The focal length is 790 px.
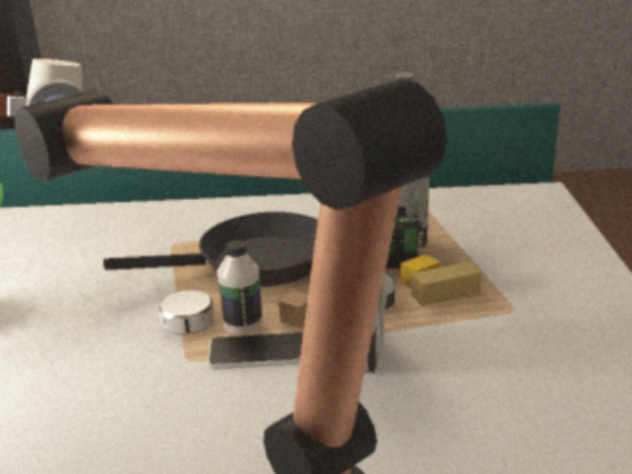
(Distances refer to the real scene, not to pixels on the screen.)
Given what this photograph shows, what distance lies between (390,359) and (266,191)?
2.498ft

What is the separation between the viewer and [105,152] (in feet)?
2.606

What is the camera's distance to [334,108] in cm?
57.3

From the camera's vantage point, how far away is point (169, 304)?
48.35 inches

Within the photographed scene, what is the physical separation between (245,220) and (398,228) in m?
0.315

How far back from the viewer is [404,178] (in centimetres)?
61.0

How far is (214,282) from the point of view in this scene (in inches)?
53.52

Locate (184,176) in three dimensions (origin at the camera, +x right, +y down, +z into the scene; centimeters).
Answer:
(-29.7, -13.6, 178.6)

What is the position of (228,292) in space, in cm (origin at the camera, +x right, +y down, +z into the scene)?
(-13.1, 8.3, 117.6)

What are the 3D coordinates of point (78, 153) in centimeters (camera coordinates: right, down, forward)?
(-24.9, -8.7, 82.6)

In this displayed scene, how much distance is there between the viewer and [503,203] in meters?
1.614

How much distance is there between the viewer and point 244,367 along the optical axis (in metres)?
1.124

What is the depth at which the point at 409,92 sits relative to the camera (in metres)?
0.611

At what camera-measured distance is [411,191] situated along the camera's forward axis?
138.4 centimetres

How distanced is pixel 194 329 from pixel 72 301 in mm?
253
